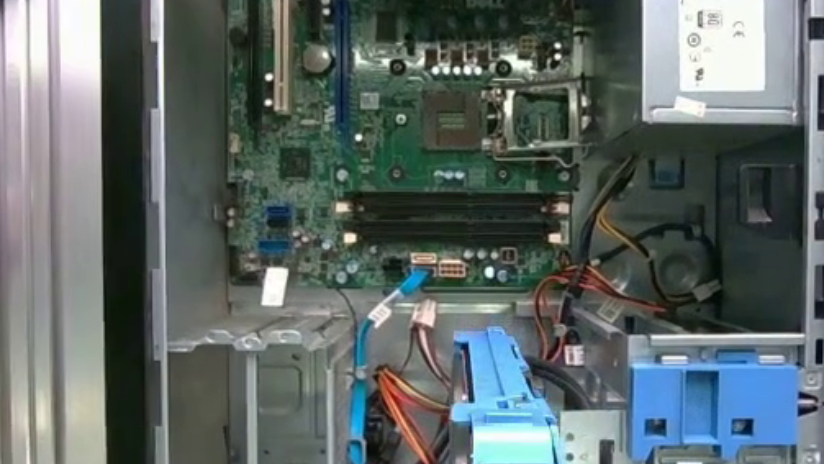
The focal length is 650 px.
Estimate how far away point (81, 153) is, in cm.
47.2
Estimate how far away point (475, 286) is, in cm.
46.3
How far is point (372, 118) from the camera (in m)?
0.458
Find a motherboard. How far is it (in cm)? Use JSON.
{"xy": [410, 102], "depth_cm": 45.8}
